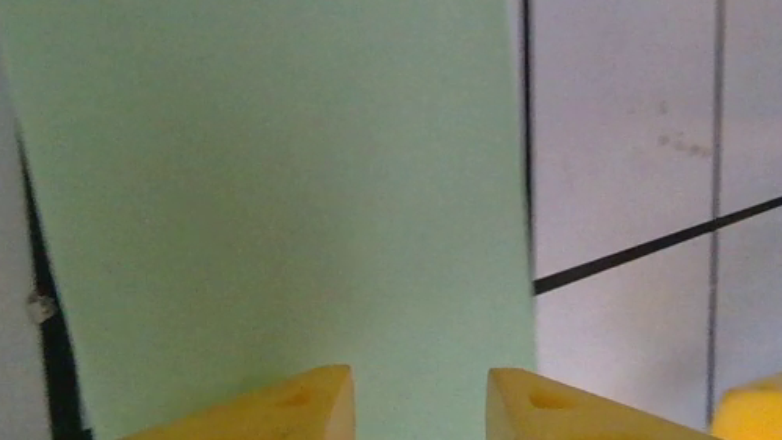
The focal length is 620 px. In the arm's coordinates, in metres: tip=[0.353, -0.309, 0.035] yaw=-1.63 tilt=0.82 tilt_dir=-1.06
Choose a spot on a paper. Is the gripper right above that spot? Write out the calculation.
Paper: at (273, 105)
Where the gripper would land: (325, 353)
Error right in the picture ~ -0.010 m
Error up in the picture ~ 0.045 m
Picture right, in the arm's axes = (cos(yaw), sin(yaw)) = (cos(-1.63), sin(-1.63)) = (-0.059, -0.998)
Picture up, in the arm's axes = (-sin(yaw), cos(yaw)) = (0.998, -0.059)
Move = error right * picture right + error up * picture up = -0.010 * (-0.059, -0.998) + 0.045 * (0.998, -0.059) = (0.045, 0.007) m
Goal = tip + move = (0.353, -0.309) + (0.045, 0.007) = (0.398, -0.302) m
Distance to move = sqrt(0.045**2 + 0.007**2) = 0.046 m
Lined up (within 0.02 m)? 0.046 >= 0.02, so no
